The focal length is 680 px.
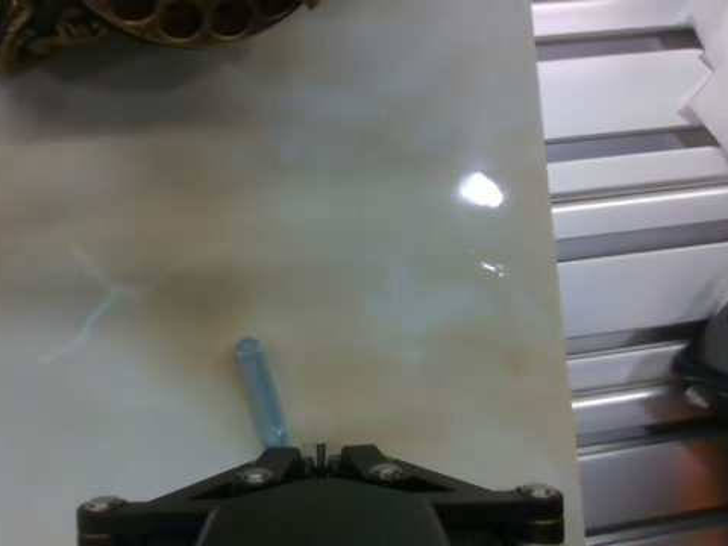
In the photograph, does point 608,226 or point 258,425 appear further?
point 608,226

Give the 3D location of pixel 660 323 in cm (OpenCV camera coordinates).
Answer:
(12.2, 2.1, 29.0)

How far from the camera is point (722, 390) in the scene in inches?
10.57

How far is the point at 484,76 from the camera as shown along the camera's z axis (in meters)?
0.269

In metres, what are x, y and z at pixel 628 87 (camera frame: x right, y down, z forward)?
(0.106, -0.075, 0.281)

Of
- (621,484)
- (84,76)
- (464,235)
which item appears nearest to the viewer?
(84,76)

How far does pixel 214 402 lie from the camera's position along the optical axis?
10.23 inches

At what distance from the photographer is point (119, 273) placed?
0.823 feet

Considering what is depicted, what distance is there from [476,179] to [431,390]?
8.5 cm

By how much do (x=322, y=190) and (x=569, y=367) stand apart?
0.409ft

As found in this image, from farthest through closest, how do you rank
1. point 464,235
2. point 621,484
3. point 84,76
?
point 621,484
point 464,235
point 84,76

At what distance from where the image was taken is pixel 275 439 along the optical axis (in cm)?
26.2

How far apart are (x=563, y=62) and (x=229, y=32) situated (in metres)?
0.144

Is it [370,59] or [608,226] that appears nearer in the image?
[370,59]

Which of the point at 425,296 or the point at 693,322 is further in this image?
the point at 693,322

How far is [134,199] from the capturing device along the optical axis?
25.0 cm

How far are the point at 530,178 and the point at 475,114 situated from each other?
3.3cm

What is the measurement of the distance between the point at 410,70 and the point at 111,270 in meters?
0.136

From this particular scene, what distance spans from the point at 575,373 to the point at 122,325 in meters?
0.181

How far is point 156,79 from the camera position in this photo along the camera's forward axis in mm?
248

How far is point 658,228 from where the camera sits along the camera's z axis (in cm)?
28.8

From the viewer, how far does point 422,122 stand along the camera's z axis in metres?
0.266

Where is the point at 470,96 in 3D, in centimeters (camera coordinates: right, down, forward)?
(4.2, -6.9, 26.9)
